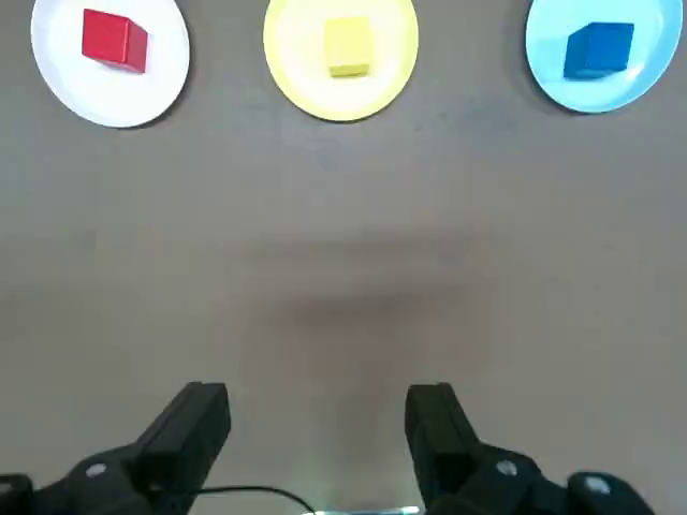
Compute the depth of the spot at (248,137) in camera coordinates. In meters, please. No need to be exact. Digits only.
0.53
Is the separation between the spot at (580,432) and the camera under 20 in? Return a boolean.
False
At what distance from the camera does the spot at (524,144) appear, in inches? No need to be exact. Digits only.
21
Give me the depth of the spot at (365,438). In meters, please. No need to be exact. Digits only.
0.64
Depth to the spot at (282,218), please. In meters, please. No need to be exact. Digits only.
0.56
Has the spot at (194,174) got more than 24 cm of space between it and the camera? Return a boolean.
True
